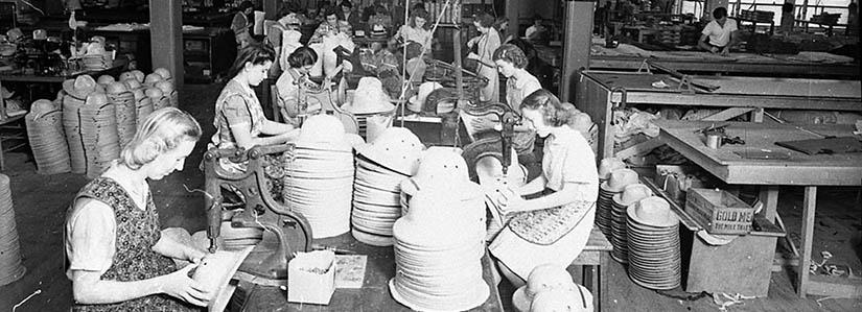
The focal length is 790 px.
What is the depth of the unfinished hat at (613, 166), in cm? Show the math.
Edge pixels: (599, 177), (623, 161)
Actual size ≈ 19.8 cm
Apparent size = √((623 - 599)² + (177 - 161)²) = 29 px
Depth = focal length · actual size / apparent size = 790 · 19.8 / 29 = 539.4 cm
